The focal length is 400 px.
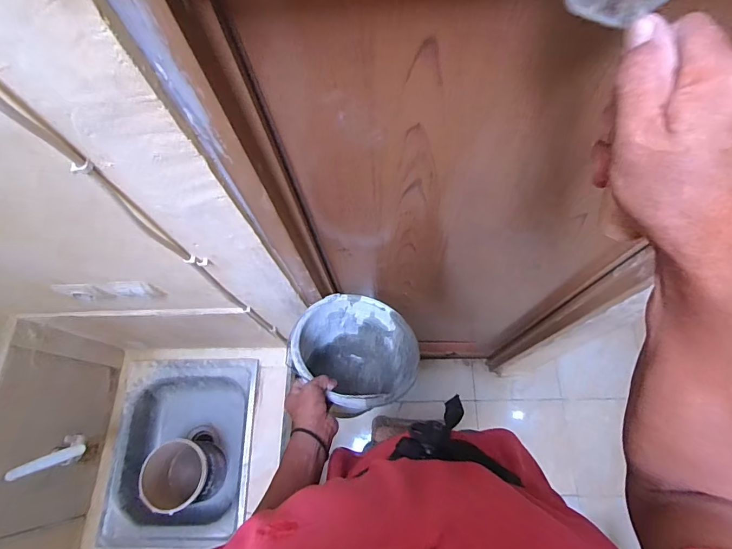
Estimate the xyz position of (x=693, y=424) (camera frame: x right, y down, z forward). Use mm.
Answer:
(229, 105, 280)

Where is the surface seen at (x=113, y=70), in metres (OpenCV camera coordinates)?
(-0.190, -0.154, 0.302)

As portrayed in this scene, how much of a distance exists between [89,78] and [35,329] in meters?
0.857

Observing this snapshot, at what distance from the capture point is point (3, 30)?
0.269 meters

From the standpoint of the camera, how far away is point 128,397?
1.171 metres

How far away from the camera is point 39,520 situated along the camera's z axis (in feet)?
3.153

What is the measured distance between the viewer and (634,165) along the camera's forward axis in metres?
0.220

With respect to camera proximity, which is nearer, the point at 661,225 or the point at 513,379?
the point at 661,225

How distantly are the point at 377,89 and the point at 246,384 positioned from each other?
1.008 metres

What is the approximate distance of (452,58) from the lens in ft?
1.195

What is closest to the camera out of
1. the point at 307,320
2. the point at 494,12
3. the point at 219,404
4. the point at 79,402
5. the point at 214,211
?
the point at 494,12

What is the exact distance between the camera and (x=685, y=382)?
0.270 meters

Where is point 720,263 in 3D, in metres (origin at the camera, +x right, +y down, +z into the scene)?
(0.196, -0.006, 0.221)

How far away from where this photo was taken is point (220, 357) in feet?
3.986

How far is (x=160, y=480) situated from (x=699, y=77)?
1325 millimetres

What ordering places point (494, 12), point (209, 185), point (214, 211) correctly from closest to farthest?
point (494, 12), point (209, 185), point (214, 211)

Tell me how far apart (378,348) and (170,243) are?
494 millimetres

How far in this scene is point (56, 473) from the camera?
1.001 m

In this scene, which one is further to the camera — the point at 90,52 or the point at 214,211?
the point at 214,211

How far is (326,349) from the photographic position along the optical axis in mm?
906

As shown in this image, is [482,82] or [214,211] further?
[214,211]

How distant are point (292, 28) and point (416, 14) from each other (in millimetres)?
106

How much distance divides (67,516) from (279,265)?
94.4 centimetres
